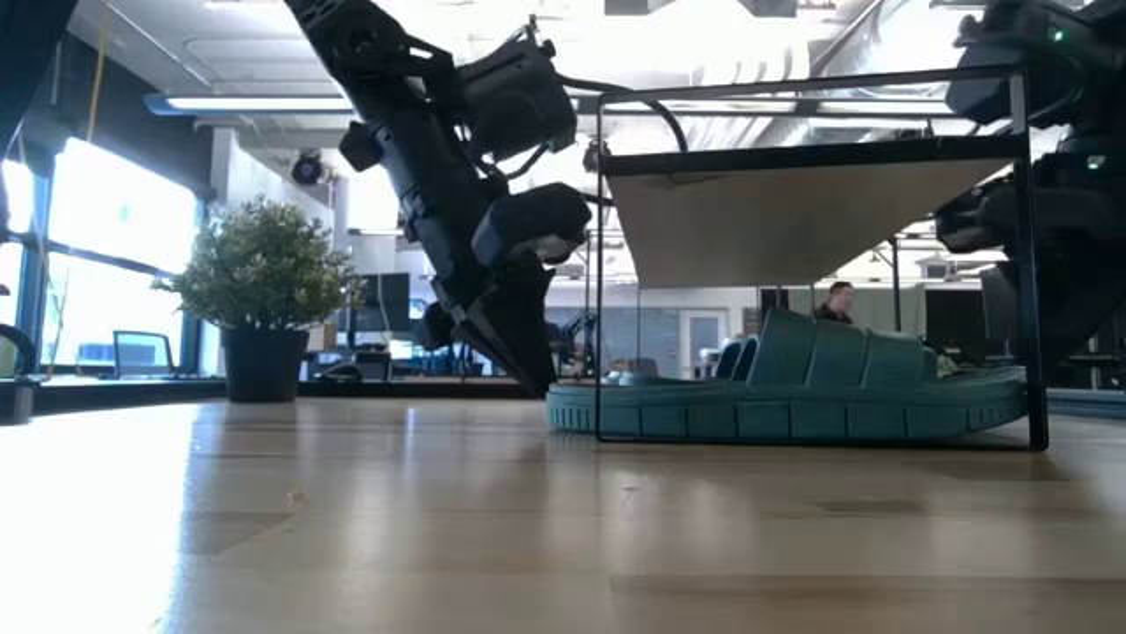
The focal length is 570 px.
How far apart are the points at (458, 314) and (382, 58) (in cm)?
17.1
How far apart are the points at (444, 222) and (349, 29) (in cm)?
13.5
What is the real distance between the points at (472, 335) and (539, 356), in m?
0.048
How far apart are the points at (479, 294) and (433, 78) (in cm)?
14.3
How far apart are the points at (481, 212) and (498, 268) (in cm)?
7.1
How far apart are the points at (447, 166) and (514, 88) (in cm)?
6.8
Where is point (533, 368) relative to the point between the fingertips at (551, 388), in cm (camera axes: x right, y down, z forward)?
-1.1, -1.4, -1.1
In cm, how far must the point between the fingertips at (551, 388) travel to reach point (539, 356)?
2.5
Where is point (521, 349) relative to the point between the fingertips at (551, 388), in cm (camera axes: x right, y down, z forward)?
-1.9, -2.7, -1.5
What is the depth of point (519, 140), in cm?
39.0
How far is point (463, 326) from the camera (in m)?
0.384
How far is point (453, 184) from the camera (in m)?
0.368
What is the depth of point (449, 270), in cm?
36.9
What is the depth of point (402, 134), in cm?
37.1
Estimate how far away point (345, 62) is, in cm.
37.3
